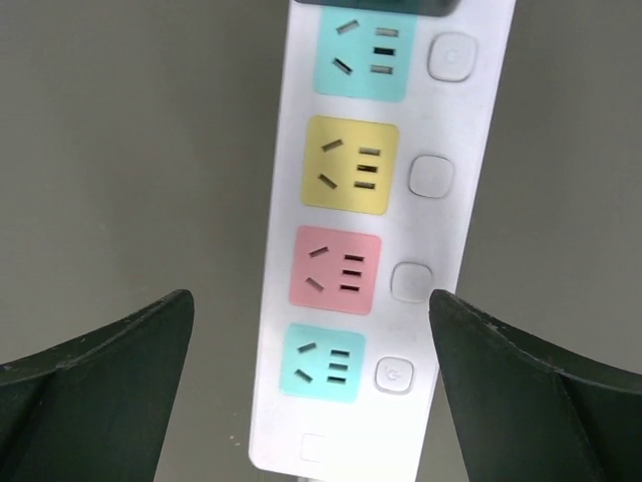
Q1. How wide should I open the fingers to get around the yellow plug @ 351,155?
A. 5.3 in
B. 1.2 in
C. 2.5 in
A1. B. 1.2 in

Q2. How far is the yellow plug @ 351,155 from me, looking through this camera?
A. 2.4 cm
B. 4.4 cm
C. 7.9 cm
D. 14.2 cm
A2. D. 14.2 cm

